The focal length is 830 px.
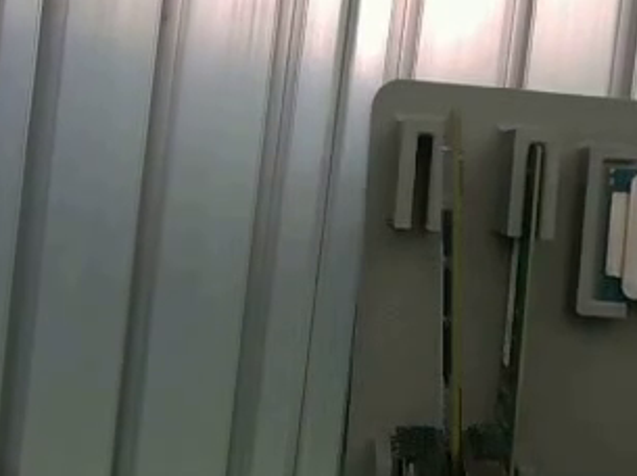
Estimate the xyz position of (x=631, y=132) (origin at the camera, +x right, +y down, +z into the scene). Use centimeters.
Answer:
(10.9, -3.7, 27.6)

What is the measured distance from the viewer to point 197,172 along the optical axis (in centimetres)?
29.3

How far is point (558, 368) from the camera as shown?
28.2cm

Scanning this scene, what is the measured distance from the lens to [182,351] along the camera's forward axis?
0.976 feet

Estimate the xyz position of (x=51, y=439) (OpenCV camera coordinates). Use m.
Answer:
(-0.092, 0.070, 0.301)

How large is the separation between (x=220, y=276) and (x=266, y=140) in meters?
0.050

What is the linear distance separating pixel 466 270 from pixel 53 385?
149 mm

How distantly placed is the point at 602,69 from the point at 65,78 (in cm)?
18.9

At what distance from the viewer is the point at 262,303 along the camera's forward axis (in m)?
0.296

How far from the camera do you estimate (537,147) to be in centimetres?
25.7

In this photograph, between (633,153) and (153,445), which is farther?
(153,445)

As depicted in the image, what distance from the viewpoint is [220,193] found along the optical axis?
0.293m

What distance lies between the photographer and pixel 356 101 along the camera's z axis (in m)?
0.288

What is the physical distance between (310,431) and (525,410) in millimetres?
76

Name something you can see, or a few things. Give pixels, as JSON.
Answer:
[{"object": "stick", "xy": [454, 314]}]

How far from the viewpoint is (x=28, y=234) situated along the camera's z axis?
29.7 centimetres

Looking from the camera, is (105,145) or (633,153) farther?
(105,145)
